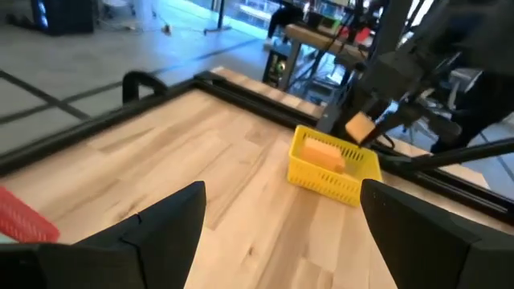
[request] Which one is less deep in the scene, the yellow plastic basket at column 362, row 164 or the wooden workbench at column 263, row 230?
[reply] The wooden workbench.
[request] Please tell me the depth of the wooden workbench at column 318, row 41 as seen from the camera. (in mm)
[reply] 1647 mm.
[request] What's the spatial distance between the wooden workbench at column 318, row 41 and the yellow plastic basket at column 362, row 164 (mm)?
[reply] 1370 mm.
